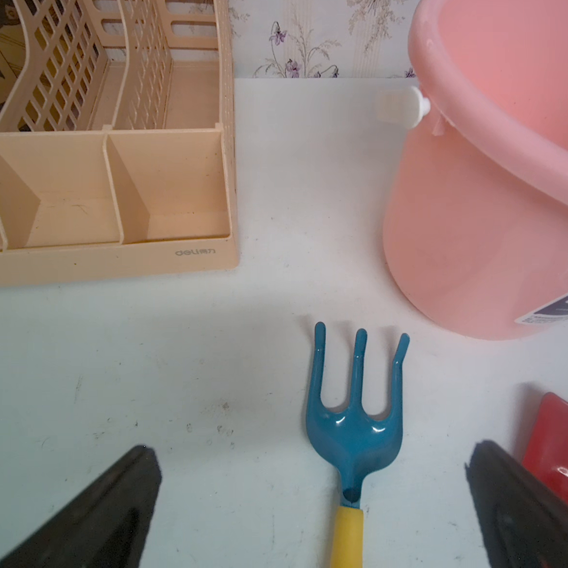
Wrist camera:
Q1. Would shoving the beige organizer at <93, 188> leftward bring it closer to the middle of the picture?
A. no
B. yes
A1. A

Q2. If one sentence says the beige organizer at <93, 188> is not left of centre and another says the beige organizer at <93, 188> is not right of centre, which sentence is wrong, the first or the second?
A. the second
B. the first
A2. B

